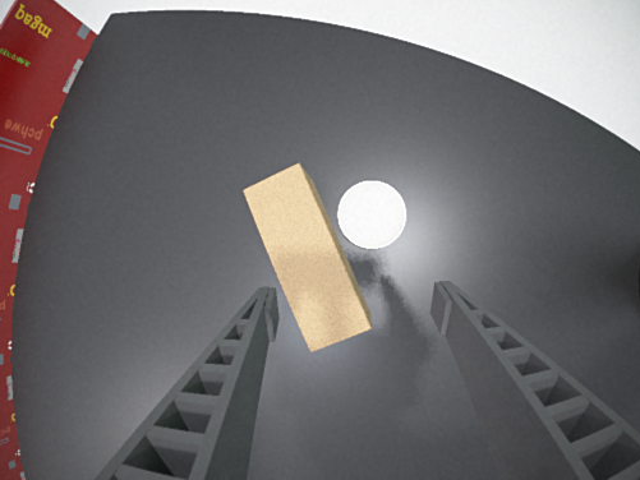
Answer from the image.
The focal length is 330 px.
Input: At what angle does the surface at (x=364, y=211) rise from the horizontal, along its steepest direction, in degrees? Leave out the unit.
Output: 0
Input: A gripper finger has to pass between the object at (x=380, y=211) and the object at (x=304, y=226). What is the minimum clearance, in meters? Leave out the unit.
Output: 0.006
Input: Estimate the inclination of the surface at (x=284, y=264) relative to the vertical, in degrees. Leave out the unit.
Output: 90
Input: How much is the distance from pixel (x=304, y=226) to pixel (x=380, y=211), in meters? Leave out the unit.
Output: 0.078
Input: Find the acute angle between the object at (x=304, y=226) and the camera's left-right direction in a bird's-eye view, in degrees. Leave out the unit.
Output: 67
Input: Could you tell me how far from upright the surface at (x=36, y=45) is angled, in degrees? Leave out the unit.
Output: 0
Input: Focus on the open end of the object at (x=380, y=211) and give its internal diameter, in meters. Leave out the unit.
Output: 0.052
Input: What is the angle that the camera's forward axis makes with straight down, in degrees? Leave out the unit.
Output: 9
